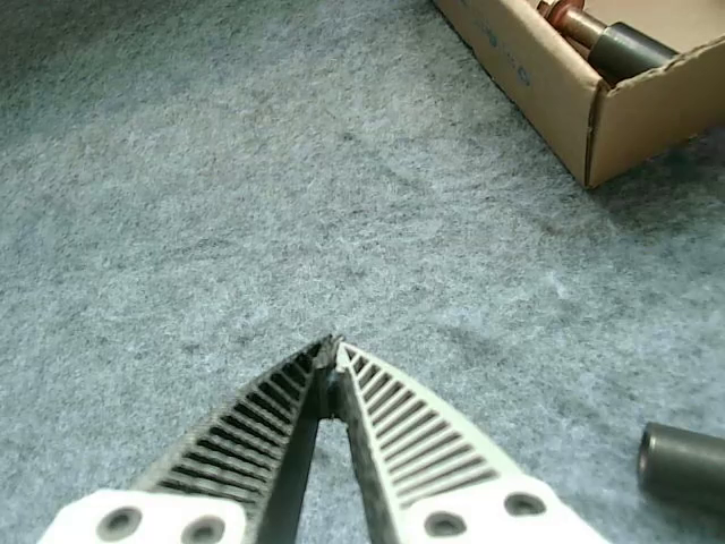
Seen from the camera, the spot at 659,290 lies at a depth of 0.159 metres.
The distance from the camera to the spot at 663,258 is 0.163 metres.
The direct distance between the spot at 659,290 and the spot at 500,84 works out to 0.102 metres.
